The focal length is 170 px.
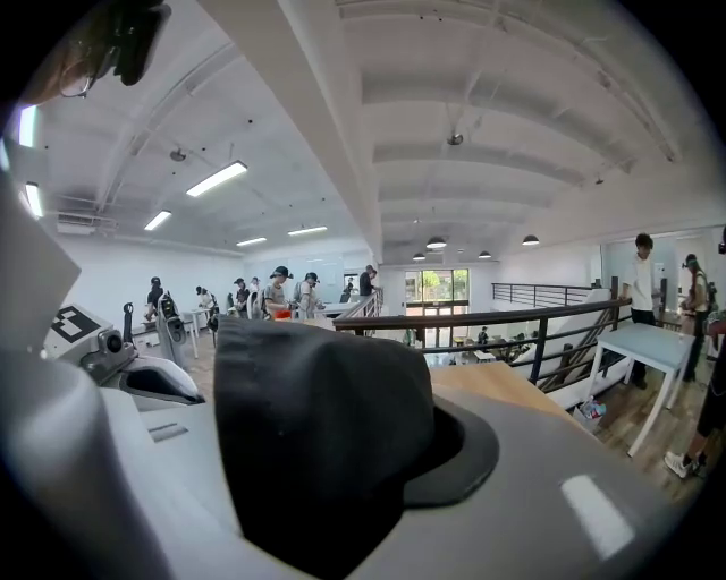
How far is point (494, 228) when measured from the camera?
5.681m

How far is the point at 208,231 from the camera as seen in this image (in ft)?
14.782

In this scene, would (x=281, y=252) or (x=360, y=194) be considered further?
(x=281, y=252)

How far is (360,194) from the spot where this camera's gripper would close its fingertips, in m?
1.885

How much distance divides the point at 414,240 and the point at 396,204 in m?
2.517

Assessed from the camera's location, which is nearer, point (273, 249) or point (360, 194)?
point (360, 194)

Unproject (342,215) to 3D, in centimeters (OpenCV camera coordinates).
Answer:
(-67.6, -252.8, 529.6)

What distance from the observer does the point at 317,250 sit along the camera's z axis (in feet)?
19.754

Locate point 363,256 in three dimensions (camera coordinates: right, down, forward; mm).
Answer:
(27, -1313, 6054)

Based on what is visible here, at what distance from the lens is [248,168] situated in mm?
2547

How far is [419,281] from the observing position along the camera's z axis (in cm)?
693.5

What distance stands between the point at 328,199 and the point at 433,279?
512.6cm

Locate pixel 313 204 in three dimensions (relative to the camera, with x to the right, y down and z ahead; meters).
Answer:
(-1.444, -2.619, 4.630)

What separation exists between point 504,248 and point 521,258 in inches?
32.02

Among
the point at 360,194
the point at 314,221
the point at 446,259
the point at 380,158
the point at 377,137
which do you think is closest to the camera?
the point at 360,194

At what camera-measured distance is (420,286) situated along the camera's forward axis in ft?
22.743

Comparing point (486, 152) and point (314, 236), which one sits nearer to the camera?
point (486, 152)

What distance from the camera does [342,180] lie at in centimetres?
135.0

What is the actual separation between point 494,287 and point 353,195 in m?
7.941

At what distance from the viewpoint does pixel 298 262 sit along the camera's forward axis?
605.4 centimetres

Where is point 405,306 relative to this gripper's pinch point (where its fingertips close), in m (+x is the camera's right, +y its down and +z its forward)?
(1.769, 0.492, 6.852)

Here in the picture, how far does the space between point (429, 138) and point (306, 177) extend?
8.522ft

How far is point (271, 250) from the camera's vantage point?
6042 millimetres

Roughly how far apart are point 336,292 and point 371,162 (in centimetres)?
422.0

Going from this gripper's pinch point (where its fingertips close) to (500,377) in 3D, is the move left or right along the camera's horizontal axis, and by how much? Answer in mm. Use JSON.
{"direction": "right", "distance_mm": 723}

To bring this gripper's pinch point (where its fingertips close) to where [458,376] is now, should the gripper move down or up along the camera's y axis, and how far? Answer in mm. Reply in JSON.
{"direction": "down", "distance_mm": 392}

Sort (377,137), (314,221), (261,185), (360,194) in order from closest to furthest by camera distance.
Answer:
(360,194), (377,137), (261,185), (314,221)
